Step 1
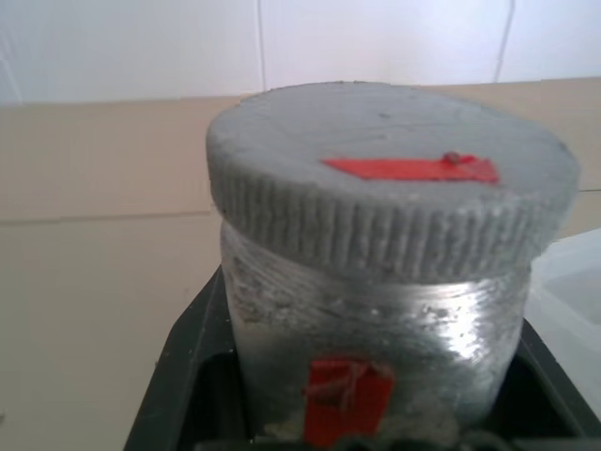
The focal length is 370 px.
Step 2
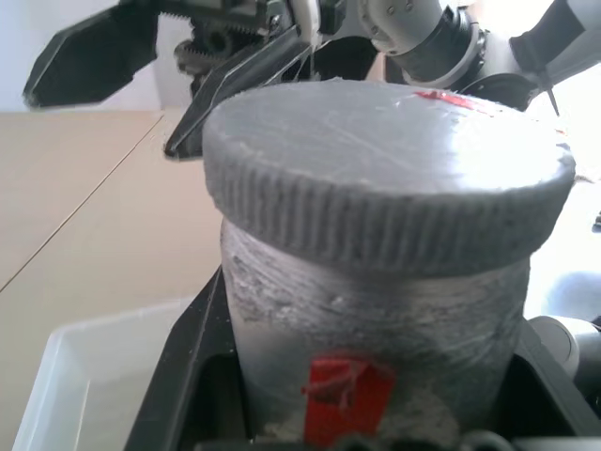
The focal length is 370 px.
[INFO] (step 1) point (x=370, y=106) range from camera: 6.5 centimeters.
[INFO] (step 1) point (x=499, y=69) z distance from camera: 64.0 centimeters.
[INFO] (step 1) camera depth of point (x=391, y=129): 5.9 centimeters.
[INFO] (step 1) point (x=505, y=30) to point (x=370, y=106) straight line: 70.5 centimeters.
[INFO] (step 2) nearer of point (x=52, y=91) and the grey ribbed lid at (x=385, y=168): The grey ribbed lid at (x=385, y=168).
